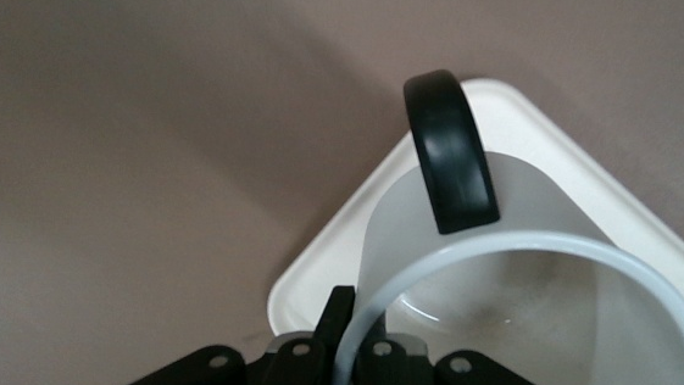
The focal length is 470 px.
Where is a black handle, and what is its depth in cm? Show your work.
Location: (450, 150)
Endpoints: (429, 74), (470, 228)
Size in pixels = sqrt((470 - 429)**2 + (228 - 74)**2) = 159 px
Real size ~ 4.1 cm
Depth = focal length * real size / size in pixels = 470 * 4.1 / 159 = 12.1 cm
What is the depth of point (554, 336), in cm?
18.1
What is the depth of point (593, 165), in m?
0.288
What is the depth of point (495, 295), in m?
0.198
